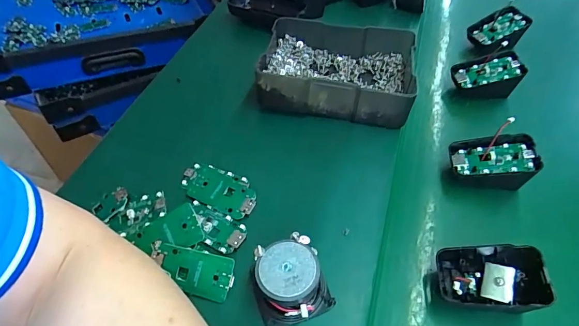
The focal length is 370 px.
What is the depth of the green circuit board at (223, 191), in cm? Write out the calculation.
Endpoints: (183, 172), (255, 206)
True span ≈ 7.1 cm
Span in pixels = sqrt((255 - 183)^2 + (206 - 172)^2) = 80 px
Distance from the camera = focal length * true span / span in pixels = 370 * 7.1 / 80 = 32.8 cm
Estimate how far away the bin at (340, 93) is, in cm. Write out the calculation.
Endpoints: (255, 67), (416, 84)
True span ≈ 18.2 cm
Span in pixels = sqrt((416 - 255)^2 + (84 - 67)^2) = 162 px
Distance from the camera = focal length * true span / span in pixels = 370 * 18.2 / 162 = 41.6 cm
